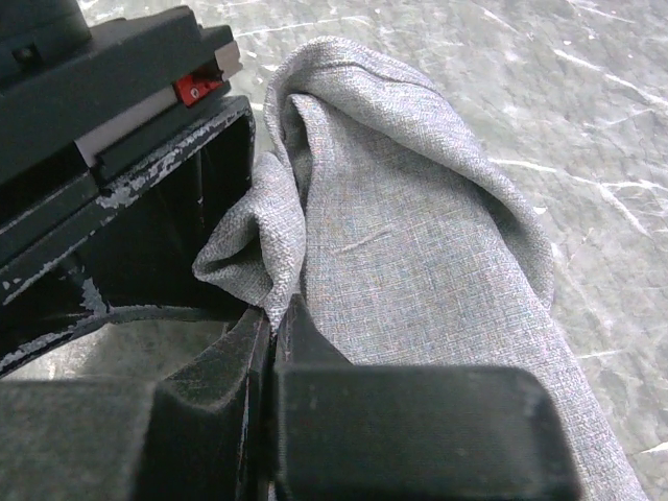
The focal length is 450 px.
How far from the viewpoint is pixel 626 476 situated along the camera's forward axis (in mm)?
146

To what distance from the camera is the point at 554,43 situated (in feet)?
0.834

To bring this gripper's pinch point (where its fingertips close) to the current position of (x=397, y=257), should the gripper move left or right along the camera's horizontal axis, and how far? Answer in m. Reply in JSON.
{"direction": "right", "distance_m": 0.040}

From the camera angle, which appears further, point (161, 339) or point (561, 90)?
point (561, 90)

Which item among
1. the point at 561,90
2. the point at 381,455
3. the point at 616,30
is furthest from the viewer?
the point at 616,30

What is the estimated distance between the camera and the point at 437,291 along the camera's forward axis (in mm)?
166

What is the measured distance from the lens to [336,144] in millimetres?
174

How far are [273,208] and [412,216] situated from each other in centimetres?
6.3

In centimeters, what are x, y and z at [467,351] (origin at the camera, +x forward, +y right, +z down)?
(15.8, 4.5, 3.4)

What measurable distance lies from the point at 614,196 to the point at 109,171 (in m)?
0.220

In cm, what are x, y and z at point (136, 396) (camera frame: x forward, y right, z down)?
(3.2, -1.4, 1.1)

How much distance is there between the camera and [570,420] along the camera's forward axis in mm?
149

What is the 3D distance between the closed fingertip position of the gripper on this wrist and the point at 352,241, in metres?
0.040

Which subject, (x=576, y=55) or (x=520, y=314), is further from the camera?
(x=576, y=55)

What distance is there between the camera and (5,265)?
0.220 ft

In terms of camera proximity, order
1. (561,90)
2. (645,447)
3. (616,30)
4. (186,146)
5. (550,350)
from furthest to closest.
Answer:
(616,30)
(561,90)
(645,447)
(550,350)
(186,146)

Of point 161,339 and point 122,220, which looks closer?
point 122,220

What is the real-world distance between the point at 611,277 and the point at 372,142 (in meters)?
0.119

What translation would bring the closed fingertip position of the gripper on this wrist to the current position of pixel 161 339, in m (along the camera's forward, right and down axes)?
(0.018, -0.048, 0.016)

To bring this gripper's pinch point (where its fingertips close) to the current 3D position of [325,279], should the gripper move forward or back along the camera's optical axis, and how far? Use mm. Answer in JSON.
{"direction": "forward", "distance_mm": 19}

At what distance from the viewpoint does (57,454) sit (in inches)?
1.13

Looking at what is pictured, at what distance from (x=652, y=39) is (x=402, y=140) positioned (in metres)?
0.197

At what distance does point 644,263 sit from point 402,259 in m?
0.116

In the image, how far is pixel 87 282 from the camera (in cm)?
8.9

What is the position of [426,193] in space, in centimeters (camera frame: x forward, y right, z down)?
(17.5, 3.5, -2.2)

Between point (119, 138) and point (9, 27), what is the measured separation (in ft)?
0.079

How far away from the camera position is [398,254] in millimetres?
171
